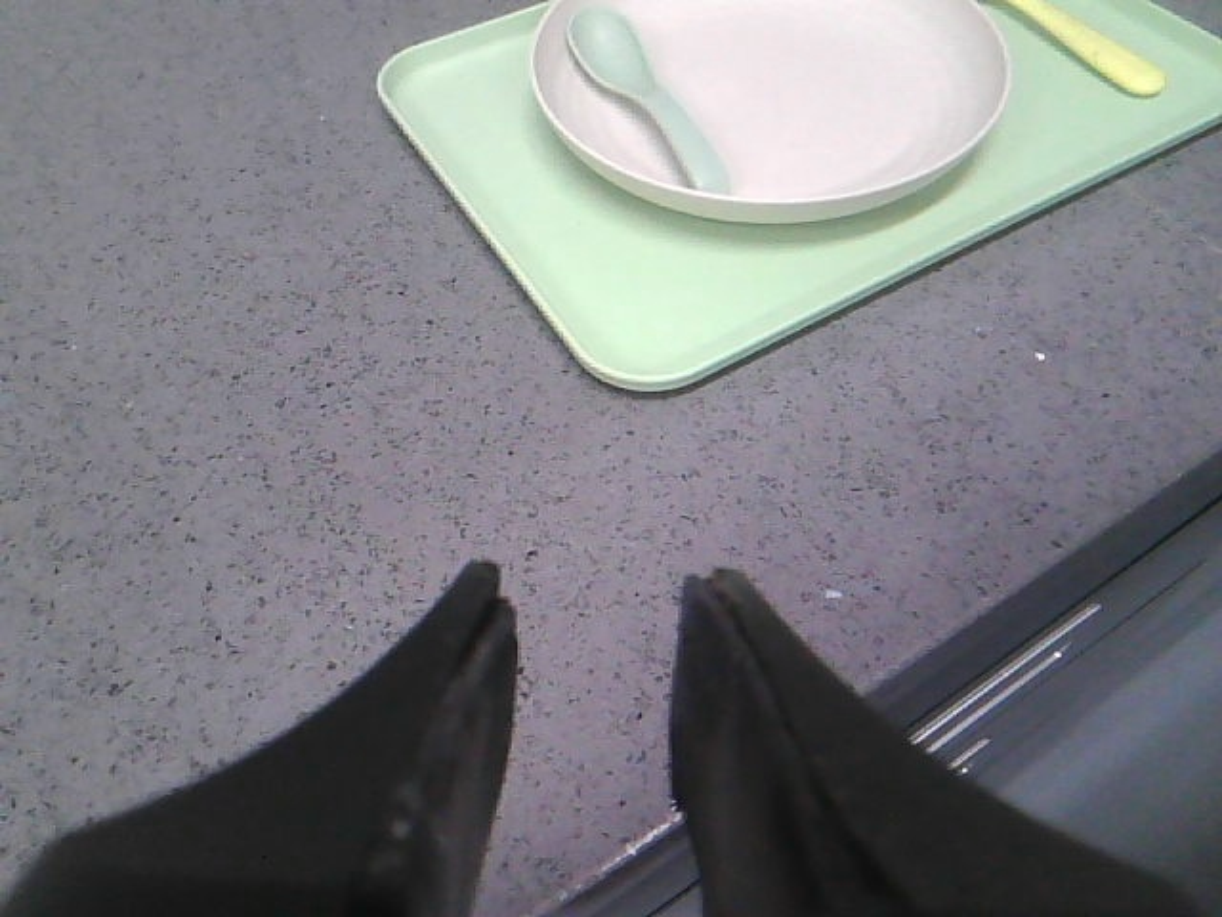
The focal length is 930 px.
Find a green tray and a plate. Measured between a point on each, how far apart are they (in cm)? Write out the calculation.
Green tray: at (659, 297), depth ≈ 38.8 cm
Plate: at (833, 106), depth ≈ 46.0 cm
Gap across the image ≈ 13.5 cm
Depth gap = 46.0 - 38.8 = 7.2 cm
Total distance = √(gap across the image² + depth gap²) = √(13.5² + 7.2²) = 15.3 cm
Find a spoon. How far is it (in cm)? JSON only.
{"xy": [604, 42], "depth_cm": 47.2}
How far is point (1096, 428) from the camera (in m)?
0.343
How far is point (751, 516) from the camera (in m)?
0.326
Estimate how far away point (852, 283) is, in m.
0.387
